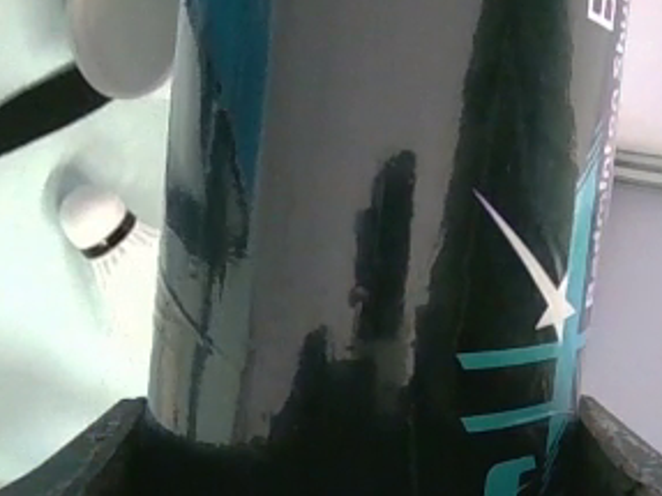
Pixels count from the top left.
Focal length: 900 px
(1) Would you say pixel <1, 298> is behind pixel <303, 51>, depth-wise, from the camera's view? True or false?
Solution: True.
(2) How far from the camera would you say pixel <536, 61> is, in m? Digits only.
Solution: 0.11
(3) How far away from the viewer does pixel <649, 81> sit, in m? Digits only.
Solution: 0.83
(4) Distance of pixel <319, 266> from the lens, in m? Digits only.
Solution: 0.11
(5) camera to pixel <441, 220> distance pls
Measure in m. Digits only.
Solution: 0.11
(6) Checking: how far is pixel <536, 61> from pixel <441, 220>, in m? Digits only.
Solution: 0.02
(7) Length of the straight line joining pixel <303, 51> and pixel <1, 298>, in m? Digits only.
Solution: 0.29
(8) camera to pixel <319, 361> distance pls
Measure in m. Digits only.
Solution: 0.11
